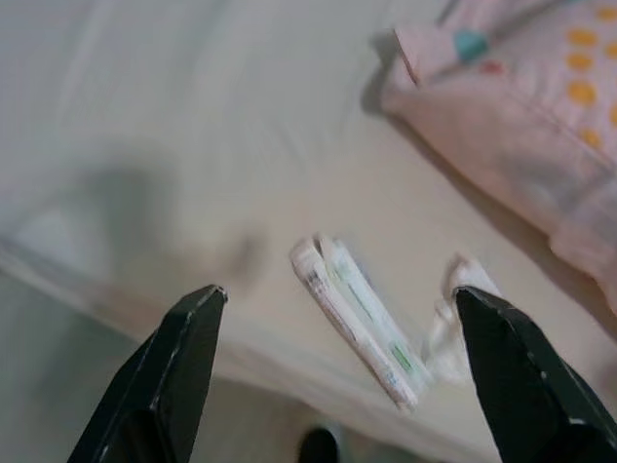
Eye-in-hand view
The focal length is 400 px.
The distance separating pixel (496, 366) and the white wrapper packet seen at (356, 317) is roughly 18.4 cm.
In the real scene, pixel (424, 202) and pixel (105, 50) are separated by 26.8 cm, point to point.
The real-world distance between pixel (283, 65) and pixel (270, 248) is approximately 14.7 cm.
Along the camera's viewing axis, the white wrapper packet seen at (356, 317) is 26.8 cm out.
